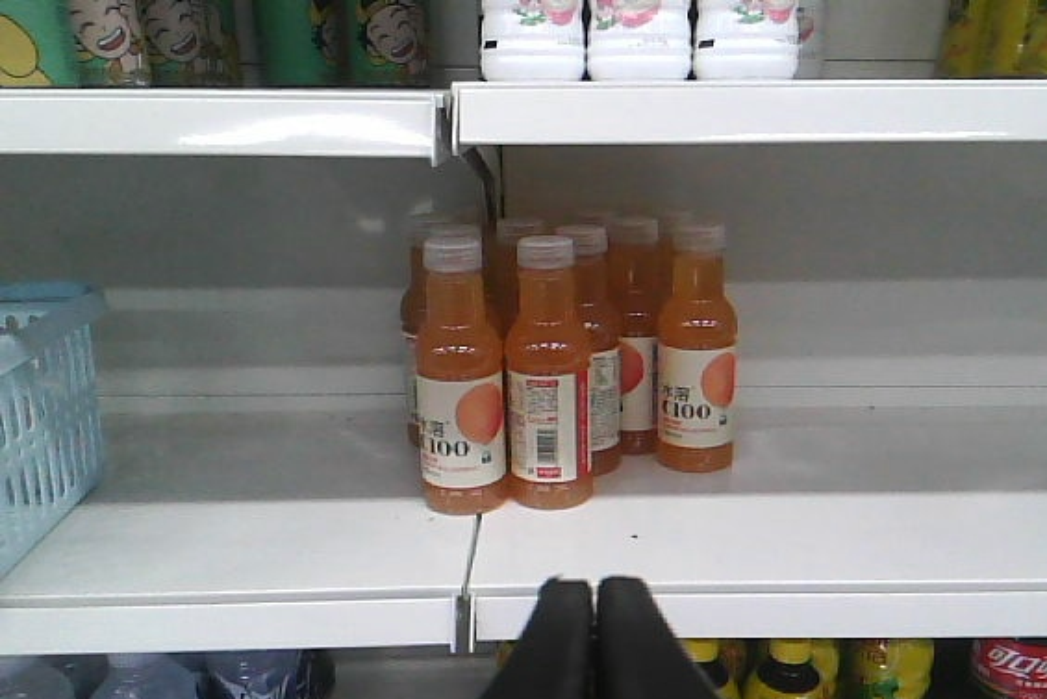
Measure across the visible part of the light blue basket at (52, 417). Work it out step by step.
Real span: about 19.0 cm
Endpoints: (52, 282), (52, 525)
Span in the image = 525 - 282 = 243 px
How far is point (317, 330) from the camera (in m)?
0.875
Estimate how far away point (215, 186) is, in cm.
83.1
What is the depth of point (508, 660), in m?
0.094
